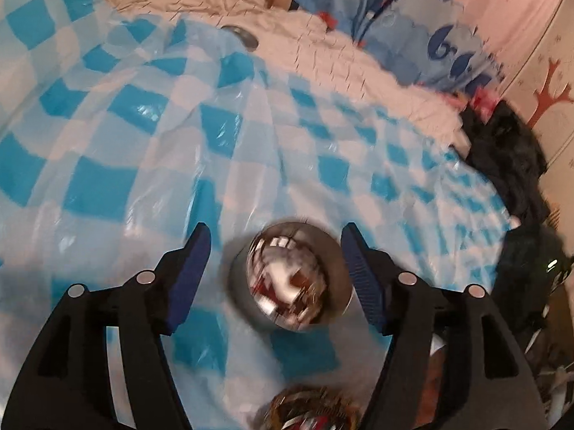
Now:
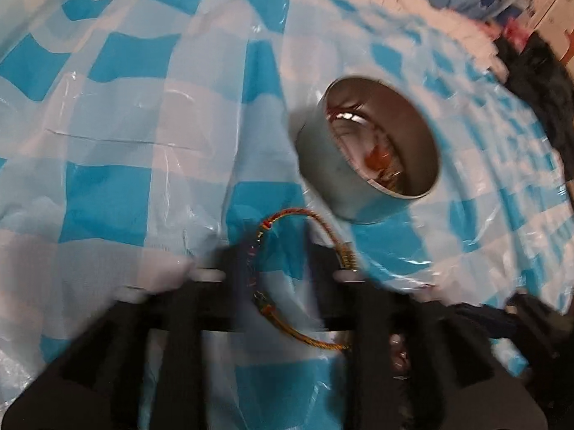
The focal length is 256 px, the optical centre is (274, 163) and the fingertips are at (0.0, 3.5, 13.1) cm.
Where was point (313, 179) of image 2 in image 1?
[239, 304]
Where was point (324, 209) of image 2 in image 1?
[247, 326]
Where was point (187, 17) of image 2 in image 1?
[146, 138]
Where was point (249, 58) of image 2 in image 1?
[193, 198]
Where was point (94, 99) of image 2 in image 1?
[68, 232]
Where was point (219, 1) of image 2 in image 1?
[178, 116]
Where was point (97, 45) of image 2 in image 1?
[69, 169]
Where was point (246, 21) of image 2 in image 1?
[194, 156]
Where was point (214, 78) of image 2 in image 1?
[161, 220]
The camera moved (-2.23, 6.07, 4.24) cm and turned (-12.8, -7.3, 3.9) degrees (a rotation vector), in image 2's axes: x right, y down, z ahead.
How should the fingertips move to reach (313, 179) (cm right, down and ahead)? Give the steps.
In image 1: (239, 304)
Lens distortion: too large to triangulate
Estimated depth: about 16.1 cm
Right of the camera = (x - centre x) * depth / focal length = (313 - 274) * 16.1 / 256 = 2.5 cm
Down from the camera = (y - centre y) * depth / focal length = (179 - 163) * 16.1 / 256 = 1.0 cm
From the fingertips = (right, down, depth) - fingertips = (2.5, 1.0, 16.1) - (0.0, 3.5, 13.1) = (2.5, -2.5, 3.0) cm
Between the fingers? no
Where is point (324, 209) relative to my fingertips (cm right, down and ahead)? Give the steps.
In image 1: (247, 326)
Lens distortion: too large to triangulate
Estimated depth: about 16.0 cm
Right of the camera = (x - centre x) * depth / focal length = (324 - 274) * 16.0 / 256 = 3.1 cm
Down from the camera = (y - centre y) * depth / focal length = (209 - 163) * 16.0 / 256 = 2.9 cm
From the fingertips = (right, down, depth) - fingertips = (3.1, 2.9, 16.0) - (0.0, 3.5, 13.1) = (3.1, -0.6, 2.9) cm
Between the fingers? no
